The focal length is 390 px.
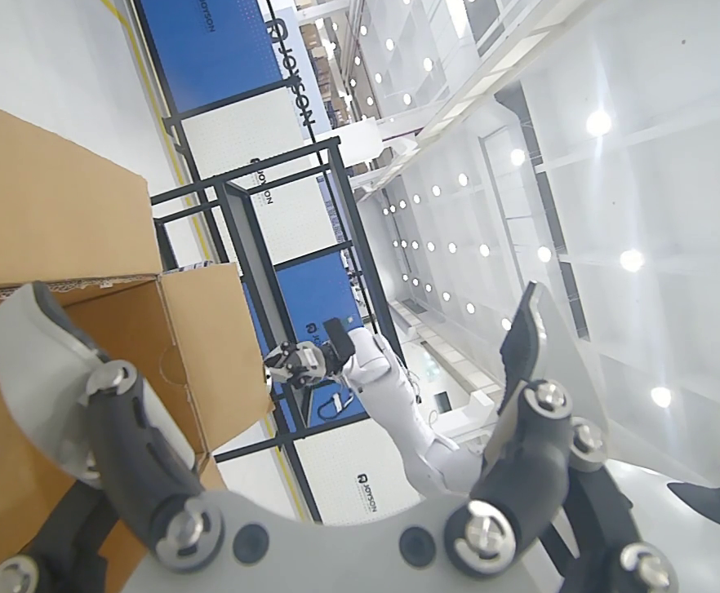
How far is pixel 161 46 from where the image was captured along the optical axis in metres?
2.788

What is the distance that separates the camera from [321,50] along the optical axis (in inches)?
231.17

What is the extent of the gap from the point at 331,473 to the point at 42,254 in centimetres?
349.8

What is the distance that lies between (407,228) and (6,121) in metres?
7.185

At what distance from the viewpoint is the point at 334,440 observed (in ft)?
11.089

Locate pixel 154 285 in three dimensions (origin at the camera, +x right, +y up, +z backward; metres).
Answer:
(-0.246, 0.013, -0.451)

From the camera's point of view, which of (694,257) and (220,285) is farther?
(694,257)

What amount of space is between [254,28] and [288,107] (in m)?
0.648

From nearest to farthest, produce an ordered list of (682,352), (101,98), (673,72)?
(101,98), (673,72), (682,352)

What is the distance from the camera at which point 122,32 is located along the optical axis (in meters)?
2.508

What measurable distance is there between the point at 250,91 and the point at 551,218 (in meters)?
4.616

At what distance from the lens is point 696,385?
4.470 meters

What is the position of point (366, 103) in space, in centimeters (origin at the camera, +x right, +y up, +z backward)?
(11.0, 325.4, -636.9)

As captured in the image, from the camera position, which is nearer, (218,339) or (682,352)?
(218,339)

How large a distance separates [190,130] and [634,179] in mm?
4870

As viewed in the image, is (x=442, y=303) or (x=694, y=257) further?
(x=442, y=303)

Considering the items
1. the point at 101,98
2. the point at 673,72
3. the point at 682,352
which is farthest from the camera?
the point at 682,352

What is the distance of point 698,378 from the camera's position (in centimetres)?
448.6

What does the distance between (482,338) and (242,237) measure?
6.644m

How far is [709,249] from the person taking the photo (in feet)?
13.582

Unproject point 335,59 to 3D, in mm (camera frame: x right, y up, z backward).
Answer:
(-382, 3865, -6053)

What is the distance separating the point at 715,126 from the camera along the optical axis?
3.809m

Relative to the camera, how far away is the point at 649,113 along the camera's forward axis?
427.8 cm
